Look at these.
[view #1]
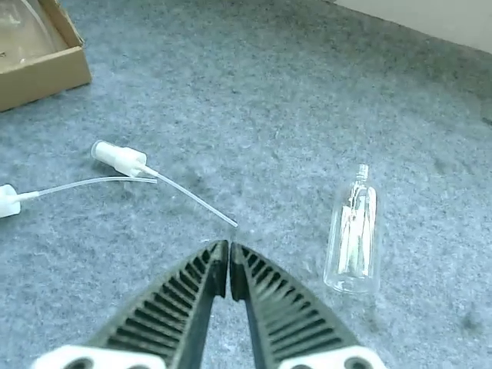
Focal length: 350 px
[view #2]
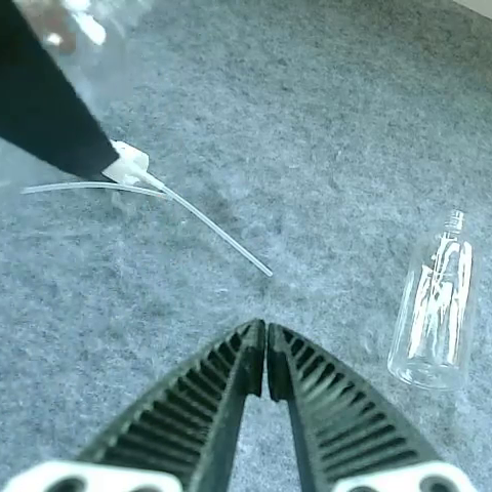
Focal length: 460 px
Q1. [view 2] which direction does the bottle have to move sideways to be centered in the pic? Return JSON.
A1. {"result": "left"}

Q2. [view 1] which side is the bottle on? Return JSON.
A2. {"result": "right"}

